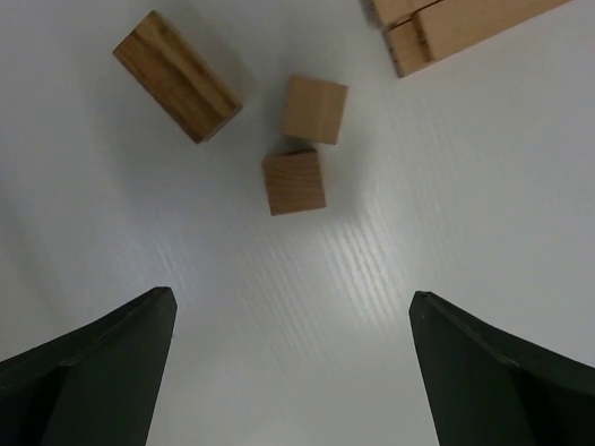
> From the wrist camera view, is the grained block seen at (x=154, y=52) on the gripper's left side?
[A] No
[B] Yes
B
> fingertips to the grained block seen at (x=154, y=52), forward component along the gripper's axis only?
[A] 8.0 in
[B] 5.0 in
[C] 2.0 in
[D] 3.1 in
B
